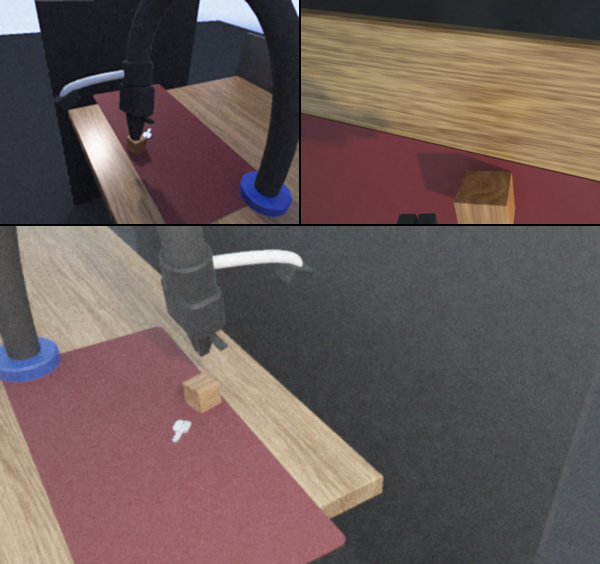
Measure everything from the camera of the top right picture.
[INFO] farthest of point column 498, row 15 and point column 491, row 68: Point column 498, row 15.
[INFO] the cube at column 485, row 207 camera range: 144 millimetres.
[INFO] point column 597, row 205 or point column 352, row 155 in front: Point column 597, row 205.
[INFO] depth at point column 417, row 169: 192 millimetres.
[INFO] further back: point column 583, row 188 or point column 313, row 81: Point column 313, row 81.
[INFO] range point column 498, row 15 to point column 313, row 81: 835 millimetres.
